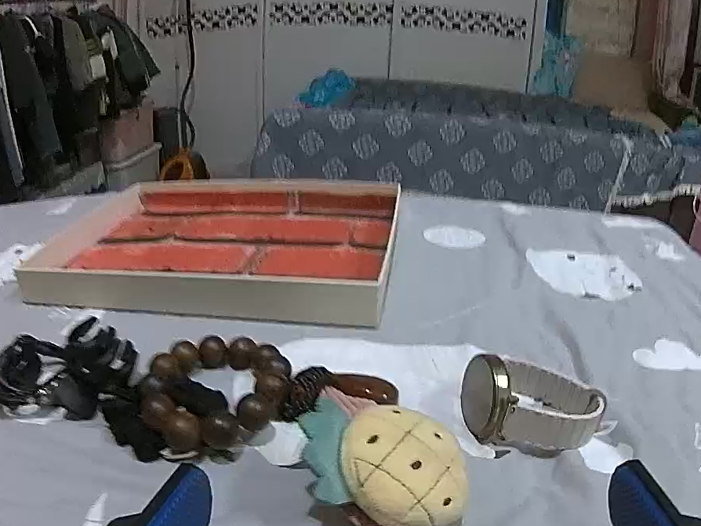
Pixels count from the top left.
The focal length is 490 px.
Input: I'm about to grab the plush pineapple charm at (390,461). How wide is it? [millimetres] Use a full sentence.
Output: From the image, the width of the plush pineapple charm at (390,461) is estimated at 65 mm.
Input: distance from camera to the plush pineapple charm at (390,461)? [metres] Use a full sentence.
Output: The plush pineapple charm at (390,461) is at a depth of 0.179 m.
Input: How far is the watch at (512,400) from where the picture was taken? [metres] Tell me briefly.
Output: The depth of the watch at (512,400) is 0.232 m.
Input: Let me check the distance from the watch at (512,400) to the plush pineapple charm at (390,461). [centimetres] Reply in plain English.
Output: Straight-line distance, the watch at (512,400) to the plush pineapple charm at (390,461): 8.0 cm.
